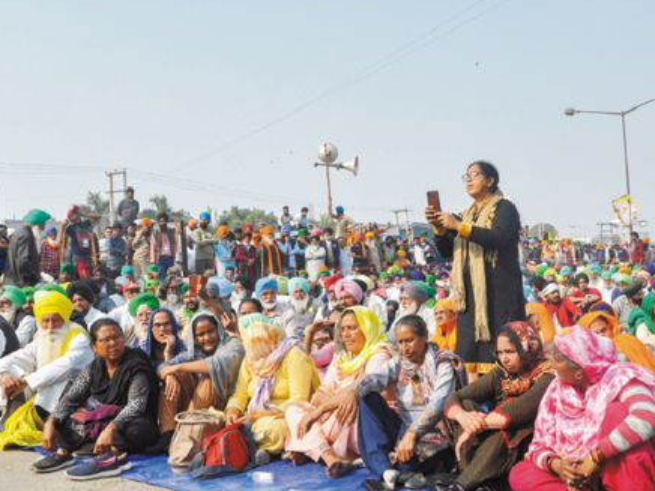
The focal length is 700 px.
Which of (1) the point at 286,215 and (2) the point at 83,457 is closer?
(2) the point at 83,457

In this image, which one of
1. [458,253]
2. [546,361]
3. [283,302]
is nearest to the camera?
[546,361]

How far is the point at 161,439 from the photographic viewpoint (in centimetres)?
512

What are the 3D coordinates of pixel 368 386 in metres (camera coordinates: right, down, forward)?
(0.26, 0.88, 4.33)

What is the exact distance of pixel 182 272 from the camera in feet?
43.8

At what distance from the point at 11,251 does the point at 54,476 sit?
668 centimetres

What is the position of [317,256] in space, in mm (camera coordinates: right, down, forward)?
(-193, 218, 14442)

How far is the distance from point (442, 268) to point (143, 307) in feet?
34.5

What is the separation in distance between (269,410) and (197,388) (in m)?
0.65

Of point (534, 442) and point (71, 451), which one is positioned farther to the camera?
point (71, 451)

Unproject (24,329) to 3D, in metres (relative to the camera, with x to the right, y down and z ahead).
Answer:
(-2.82, 0.79, 6.78)

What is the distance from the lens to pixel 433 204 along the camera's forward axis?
418 cm

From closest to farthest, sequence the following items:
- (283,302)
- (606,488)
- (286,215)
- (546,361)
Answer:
1. (606,488)
2. (546,361)
3. (283,302)
4. (286,215)

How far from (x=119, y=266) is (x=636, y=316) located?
9.71 m

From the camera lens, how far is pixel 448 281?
12768 millimetres

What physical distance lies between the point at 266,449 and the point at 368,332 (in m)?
1.04

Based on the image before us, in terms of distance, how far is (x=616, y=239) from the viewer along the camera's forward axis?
42647mm

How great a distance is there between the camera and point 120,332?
5.20m

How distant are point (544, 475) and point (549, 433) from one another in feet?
0.66

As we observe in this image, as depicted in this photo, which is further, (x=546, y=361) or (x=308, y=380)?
(x=308, y=380)

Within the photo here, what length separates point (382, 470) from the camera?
4095 millimetres

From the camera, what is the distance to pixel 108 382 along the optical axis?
205 inches

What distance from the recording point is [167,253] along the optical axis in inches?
510
